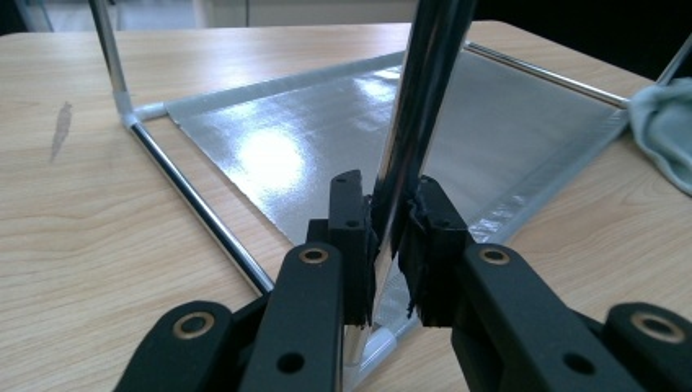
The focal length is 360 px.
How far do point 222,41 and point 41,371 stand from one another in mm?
416

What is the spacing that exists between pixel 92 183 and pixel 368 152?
0.195m

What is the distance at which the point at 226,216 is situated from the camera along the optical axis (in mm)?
218

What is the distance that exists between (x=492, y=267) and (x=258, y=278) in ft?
0.450

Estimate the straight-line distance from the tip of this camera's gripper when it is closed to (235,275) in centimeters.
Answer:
10.9

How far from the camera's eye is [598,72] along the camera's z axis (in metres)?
0.526

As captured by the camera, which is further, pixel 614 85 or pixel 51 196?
pixel 614 85

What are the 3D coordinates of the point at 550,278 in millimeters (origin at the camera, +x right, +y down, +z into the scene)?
(121, 48, 208)

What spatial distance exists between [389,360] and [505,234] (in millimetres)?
121

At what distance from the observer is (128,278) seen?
0.178 meters

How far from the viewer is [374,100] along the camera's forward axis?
36.7cm

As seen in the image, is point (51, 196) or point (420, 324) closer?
point (420, 324)

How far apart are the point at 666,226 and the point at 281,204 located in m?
0.278

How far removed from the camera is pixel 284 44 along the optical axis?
469 mm

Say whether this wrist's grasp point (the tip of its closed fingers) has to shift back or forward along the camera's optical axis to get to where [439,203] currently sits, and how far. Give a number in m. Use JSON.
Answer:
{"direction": "back", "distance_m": 0.024}

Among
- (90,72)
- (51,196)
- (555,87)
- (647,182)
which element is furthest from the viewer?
(555,87)

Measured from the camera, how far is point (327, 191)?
0.247 metres

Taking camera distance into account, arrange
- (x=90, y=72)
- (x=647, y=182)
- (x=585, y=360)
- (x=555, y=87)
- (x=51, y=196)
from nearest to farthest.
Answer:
1. (x=585, y=360)
2. (x=51, y=196)
3. (x=647, y=182)
4. (x=90, y=72)
5. (x=555, y=87)

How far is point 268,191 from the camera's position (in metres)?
0.240

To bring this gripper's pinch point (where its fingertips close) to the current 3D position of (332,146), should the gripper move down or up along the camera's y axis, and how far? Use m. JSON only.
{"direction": "up", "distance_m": 0.043}

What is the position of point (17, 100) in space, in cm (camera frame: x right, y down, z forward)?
(-27.3, -8.0, 29.3)

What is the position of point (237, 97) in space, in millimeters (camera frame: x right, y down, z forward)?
(-103, -94, 335)

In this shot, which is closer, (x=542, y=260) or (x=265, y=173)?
(x=542, y=260)

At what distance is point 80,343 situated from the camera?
15.1cm

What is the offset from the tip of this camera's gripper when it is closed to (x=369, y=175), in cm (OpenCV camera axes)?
(0.8, -1.7, 15.5)

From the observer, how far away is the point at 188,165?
252 millimetres

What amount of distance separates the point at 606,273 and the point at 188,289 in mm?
241
